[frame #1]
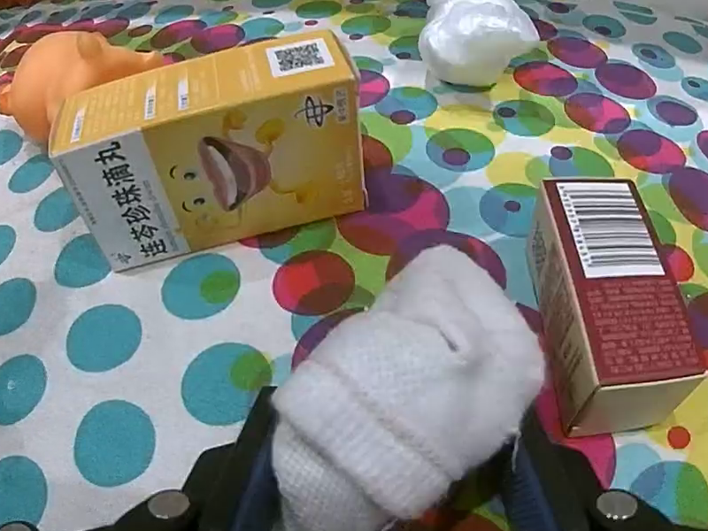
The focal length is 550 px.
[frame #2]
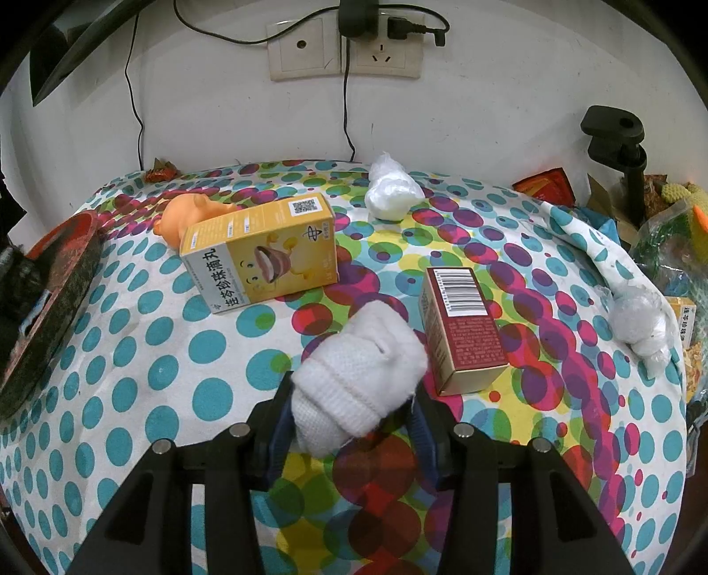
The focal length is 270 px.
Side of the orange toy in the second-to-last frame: left.
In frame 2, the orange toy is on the left.
